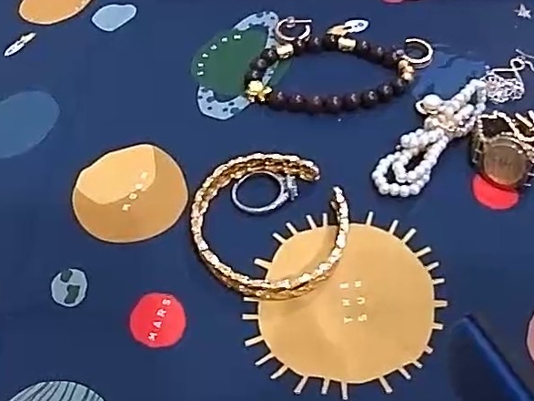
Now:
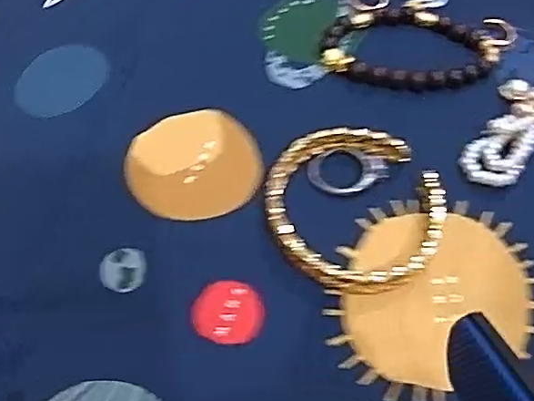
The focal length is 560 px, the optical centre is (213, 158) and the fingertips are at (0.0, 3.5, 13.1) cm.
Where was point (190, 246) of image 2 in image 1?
[127, 264]
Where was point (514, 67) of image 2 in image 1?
[431, 83]
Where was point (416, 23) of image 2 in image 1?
[338, 48]
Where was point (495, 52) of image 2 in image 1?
[410, 70]
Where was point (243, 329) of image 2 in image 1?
[171, 334]
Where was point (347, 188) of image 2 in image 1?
[264, 207]
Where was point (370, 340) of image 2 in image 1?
[281, 340]
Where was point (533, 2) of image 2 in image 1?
[459, 16]
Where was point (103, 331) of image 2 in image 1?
[53, 339]
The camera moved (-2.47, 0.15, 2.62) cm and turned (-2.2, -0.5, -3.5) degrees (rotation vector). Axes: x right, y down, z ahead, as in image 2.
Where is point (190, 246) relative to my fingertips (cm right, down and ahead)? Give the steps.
Same point in image 1: (127, 264)
Lens distortion: small
Corrected for the turn = (127, 264) rotated by (2.2, 0.5, 3.5) degrees = (127, 237)
Disparity in x = 127 - 190 = -63 px
Pixels from centre = 127 - 213 = -86 px
Depth = (focal length * move right - pixels from centre * move ahead) / disparity = (560 * (-2.47) - (-86) * 2.62) / (-63) = (-1383.2 - (-225.32)) / (-63) = -1157.88 / (-63) = 18.4 cm
Right of the camera = (x - centre x) * depth / focal length = (190 - 213) * 18.4 / 560 = -0.8 cm
Down from the camera = (y - centre y) * depth / focal length = (246 - 158) * 18.4 / 560 = 2.9 cm
From the fingertips = (right, down, depth) - fingertips = (-0.8, 2.9, 18.4) - (0.0, 3.5, 13.1) = (-0.8, -0.6, 5.3) cm
Would the fingertips close on that exact spot? no
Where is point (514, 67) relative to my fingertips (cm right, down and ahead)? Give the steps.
Same point in image 1: (431, 83)
Lens distortion: too large to triangulate
Estimated depth: about 21.3 cm
Right of the camera: about 12.9 cm
Down from the camera: about -3.9 cm
From the fingertips = (right, down, depth) - fingertips = (12.9, -3.9, 21.3) - (0.0, 3.5, 13.1) = (12.9, -7.4, 8.2) cm
Would the fingertips close on that exact spot? no
